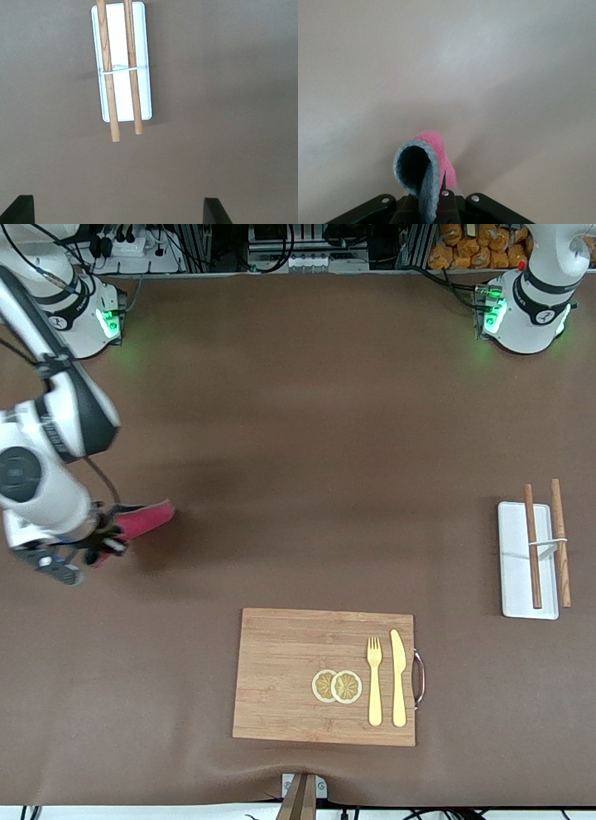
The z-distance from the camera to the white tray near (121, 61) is fifty-five centimetres.
